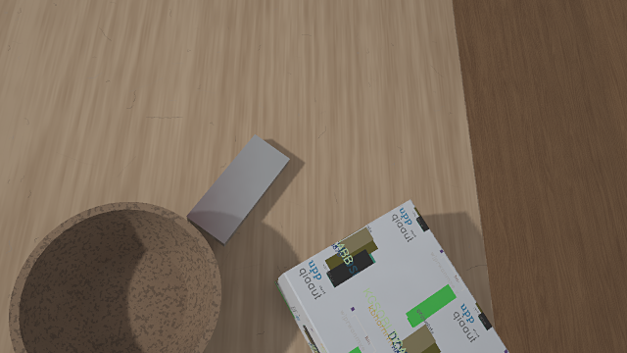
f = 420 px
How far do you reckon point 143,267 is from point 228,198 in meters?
About 0.06 metres.

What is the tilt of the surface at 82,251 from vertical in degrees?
About 28°.

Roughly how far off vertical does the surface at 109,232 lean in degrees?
About 26°.

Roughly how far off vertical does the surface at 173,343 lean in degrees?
About 36°.

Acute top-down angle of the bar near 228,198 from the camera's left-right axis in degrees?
About 56°.

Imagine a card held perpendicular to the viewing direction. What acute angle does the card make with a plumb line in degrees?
About 68°.

